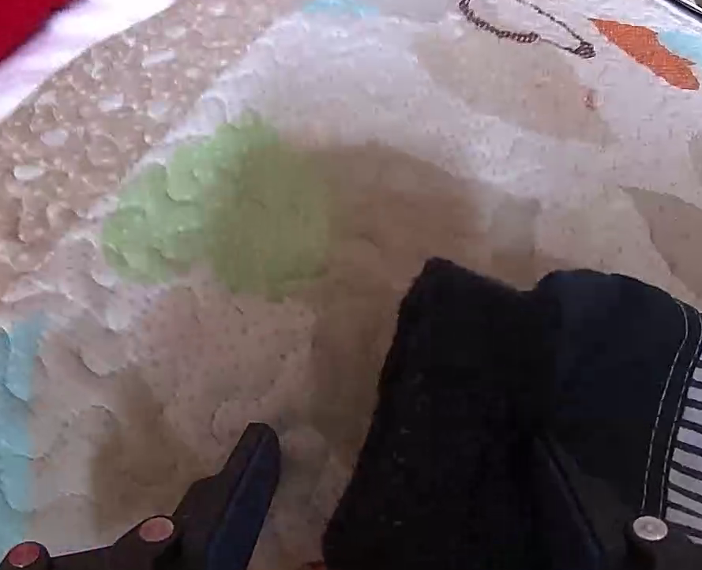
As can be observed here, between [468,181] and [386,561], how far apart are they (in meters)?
0.143

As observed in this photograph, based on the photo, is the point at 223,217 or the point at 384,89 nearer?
the point at 223,217

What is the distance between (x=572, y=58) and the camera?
10.59 inches

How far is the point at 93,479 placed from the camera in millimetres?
107

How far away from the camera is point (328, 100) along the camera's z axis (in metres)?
0.204

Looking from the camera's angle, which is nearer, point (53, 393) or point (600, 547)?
point (600, 547)

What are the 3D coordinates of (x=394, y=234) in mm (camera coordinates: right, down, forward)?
(15, -17, 165)

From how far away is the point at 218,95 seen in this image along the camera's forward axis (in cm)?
20.1

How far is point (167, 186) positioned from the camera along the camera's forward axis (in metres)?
0.169

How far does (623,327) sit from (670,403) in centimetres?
2.4

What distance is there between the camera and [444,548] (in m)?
0.089

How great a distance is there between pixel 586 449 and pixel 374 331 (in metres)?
0.070

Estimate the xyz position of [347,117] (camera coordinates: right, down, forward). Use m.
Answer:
(-0.002, -0.071, 0.199)

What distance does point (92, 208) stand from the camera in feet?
0.525

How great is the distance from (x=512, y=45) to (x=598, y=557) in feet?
0.940

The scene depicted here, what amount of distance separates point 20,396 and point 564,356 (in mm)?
147

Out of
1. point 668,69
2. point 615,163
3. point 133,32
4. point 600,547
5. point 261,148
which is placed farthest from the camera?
point 668,69

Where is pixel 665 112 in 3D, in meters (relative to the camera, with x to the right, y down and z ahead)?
(0.196, -0.113, 0.247)

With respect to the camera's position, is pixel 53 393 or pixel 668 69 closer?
pixel 53 393

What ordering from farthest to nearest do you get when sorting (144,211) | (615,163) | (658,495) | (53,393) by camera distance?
(615,163) > (144,211) > (53,393) > (658,495)

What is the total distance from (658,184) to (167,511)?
9.61 inches

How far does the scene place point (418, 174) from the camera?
183 millimetres

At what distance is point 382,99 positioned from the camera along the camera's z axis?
0.208 meters
